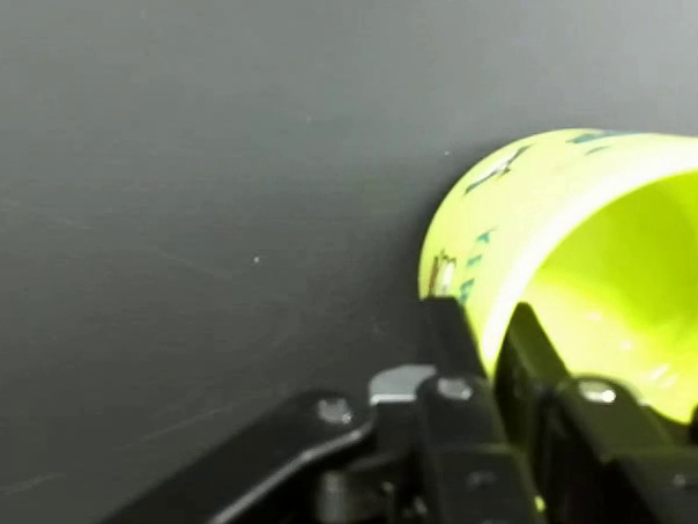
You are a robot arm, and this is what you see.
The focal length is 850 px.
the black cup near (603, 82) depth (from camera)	no black cup visible
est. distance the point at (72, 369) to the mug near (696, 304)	18.0 centimetres
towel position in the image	not in view
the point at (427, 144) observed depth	24.7 centimetres
